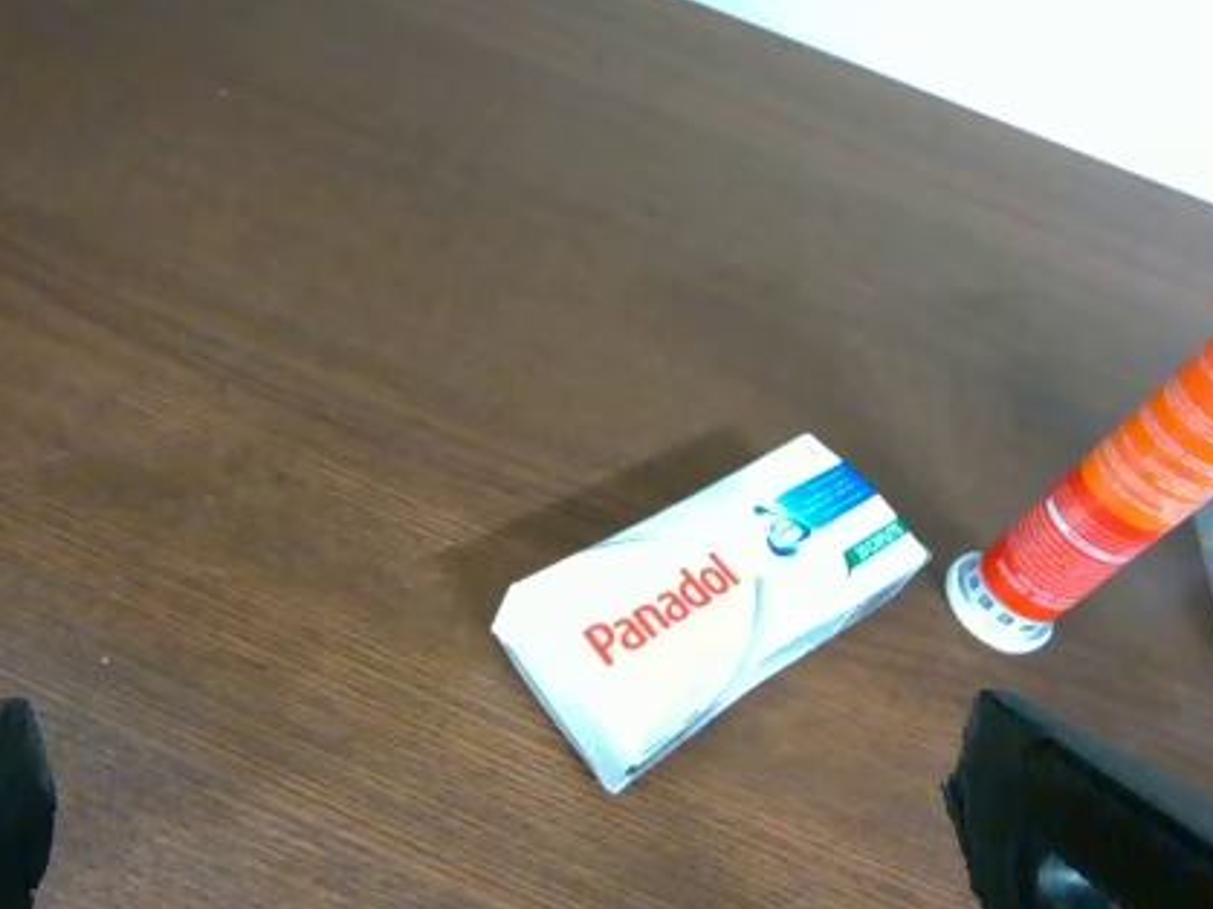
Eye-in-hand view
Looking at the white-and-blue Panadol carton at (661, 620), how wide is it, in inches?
Maybe 2.0 in.
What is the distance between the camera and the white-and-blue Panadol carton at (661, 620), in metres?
I'd say 0.232 m.
